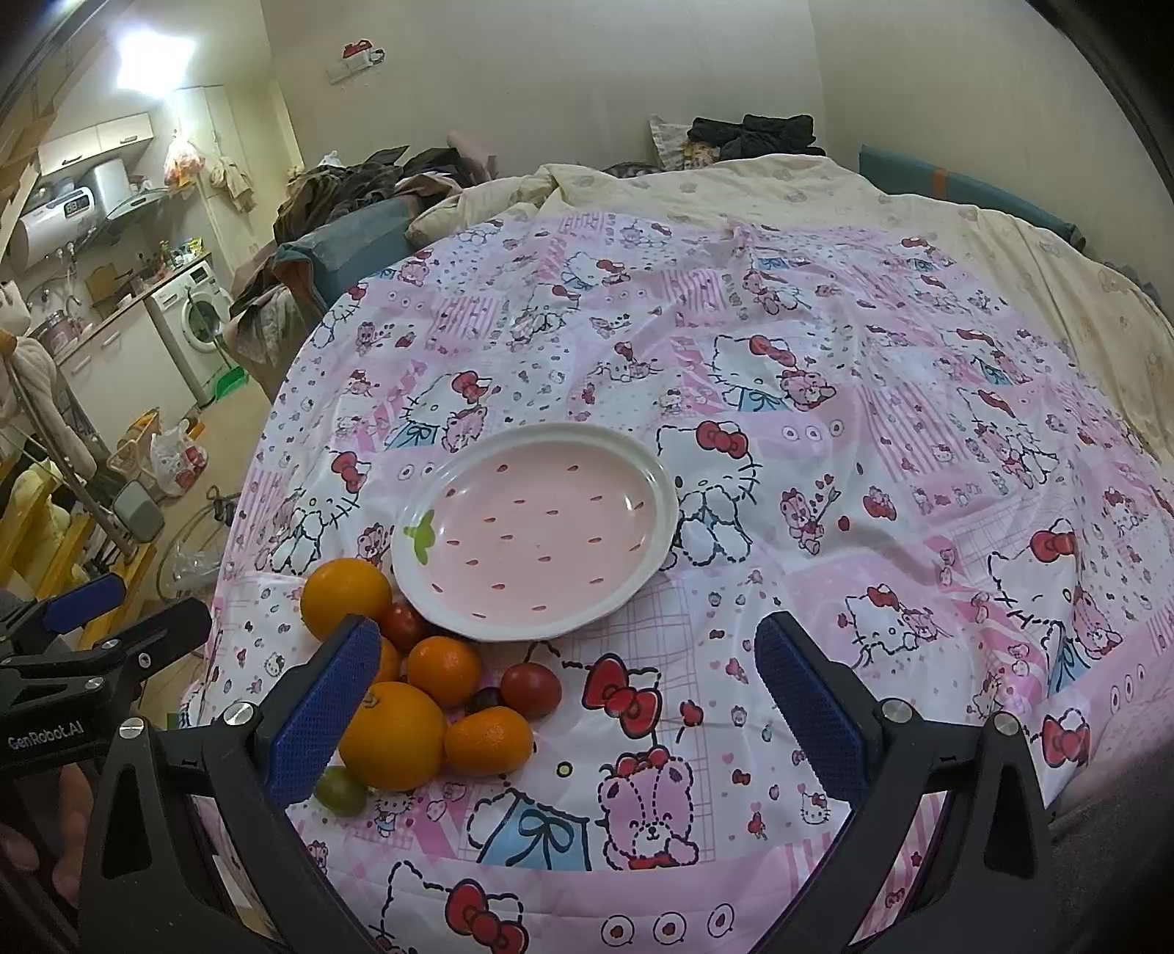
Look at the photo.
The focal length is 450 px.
Prompt: A crop window is centered on the red tomato at (530, 688). To re-center it on the small green fruit at (342, 791), which way should it slide, right or left?
Response: left

Prompt: Pick the item nearer the photo's left edge: the red tomato at (530, 688) or the small green fruit at (342, 791)?
Response: the small green fruit

